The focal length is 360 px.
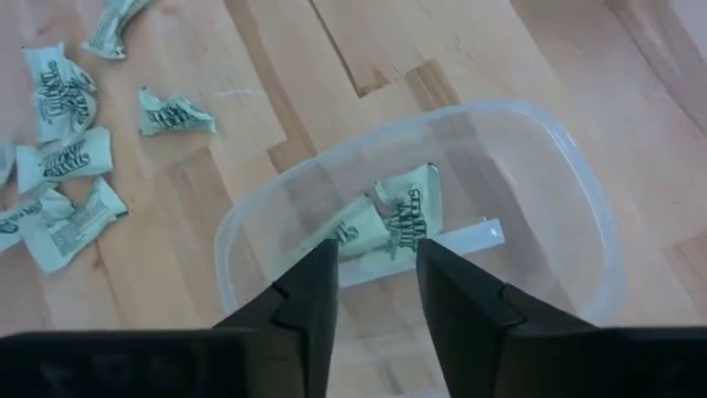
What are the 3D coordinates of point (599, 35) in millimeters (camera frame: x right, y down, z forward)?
(117, -76, 167)

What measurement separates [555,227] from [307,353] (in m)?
0.146

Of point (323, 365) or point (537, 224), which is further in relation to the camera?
point (537, 224)

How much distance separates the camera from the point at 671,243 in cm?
15.6

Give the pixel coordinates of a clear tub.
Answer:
(574, 199)

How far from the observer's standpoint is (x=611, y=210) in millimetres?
161

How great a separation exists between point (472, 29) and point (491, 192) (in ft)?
0.270

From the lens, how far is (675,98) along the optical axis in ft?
0.524

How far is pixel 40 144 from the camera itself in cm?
21.8

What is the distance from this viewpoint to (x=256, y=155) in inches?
7.67

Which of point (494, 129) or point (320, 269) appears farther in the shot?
point (494, 129)

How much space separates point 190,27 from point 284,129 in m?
0.087

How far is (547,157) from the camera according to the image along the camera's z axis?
0.550 feet

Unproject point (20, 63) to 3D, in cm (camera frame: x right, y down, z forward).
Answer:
(-21.2, -8.5, 22.9)

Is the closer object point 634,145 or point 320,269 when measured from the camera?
point 320,269

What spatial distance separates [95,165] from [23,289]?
0.293ft

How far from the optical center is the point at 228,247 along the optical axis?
194 millimetres

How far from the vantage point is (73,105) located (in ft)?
0.692
